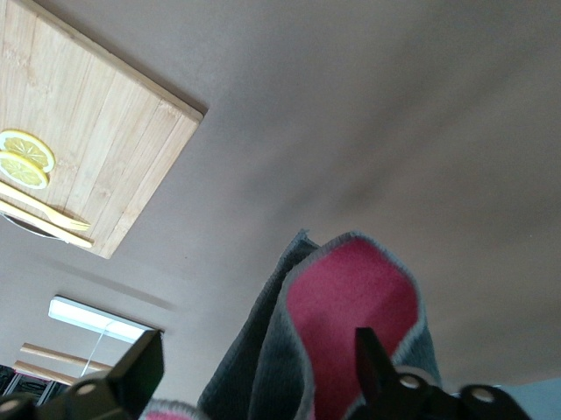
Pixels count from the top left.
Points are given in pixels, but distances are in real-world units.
Operator: how far the point at (495, 248) from the point at (121, 222)
Robot: The actual distance between the point at (495, 248) and the point at (121, 222) is close to 0.502 m.
Operator: How far into the scene is the point at (495, 248), counting from the camera?
Robot: The distance between the lens and the point at (495, 248) is 0.433 m.
Operator: Is it the point at (111, 50) or the point at (121, 222) that's farther from the camera?
Robot: Given the point at (111, 50) and the point at (121, 222), the farther one from the lens is the point at (121, 222).
Operator: How far does the camera sit from the point at (255, 177)?
Robot: The estimated depth of the point at (255, 177) from the camera is 0.394 m.
Operator: Please report the distance between the lens and the point at (207, 308).
Robot: From the lens, the point at (207, 308) is about 0.644 m away.
Operator: How far off is the point at (500, 295) from the point at (255, 177)?
Robot: A string stretched from the point at (255, 177) to the point at (500, 295) would measure 0.411 m.
